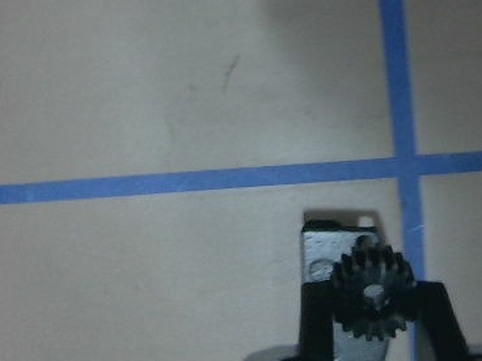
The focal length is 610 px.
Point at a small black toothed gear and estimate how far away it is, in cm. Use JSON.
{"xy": [372, 281], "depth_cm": 15.4}
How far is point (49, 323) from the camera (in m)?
0.299
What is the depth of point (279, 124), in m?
0.262
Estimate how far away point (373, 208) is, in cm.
27.5
